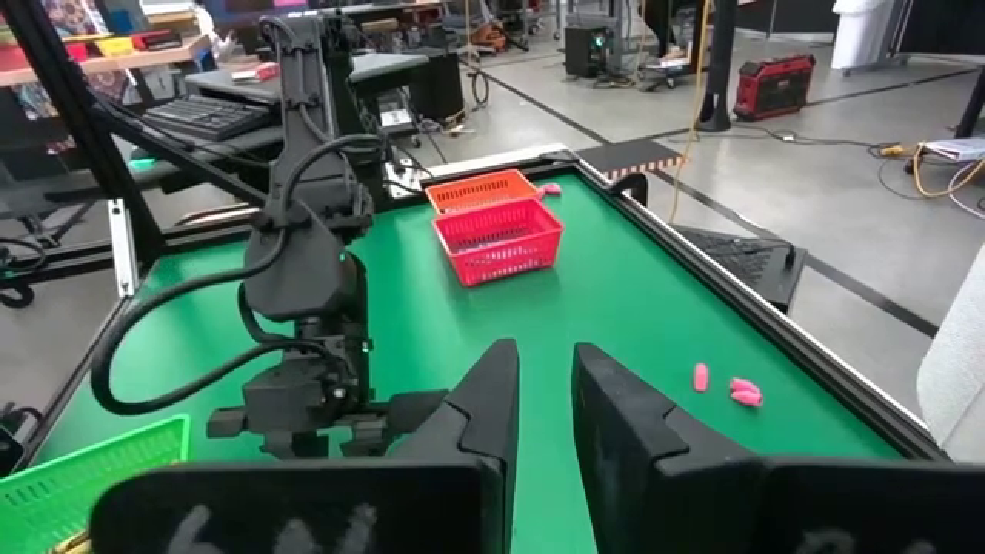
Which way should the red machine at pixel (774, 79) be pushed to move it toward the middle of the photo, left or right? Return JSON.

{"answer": "left"}

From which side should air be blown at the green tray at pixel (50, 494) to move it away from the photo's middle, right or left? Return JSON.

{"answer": "right"}

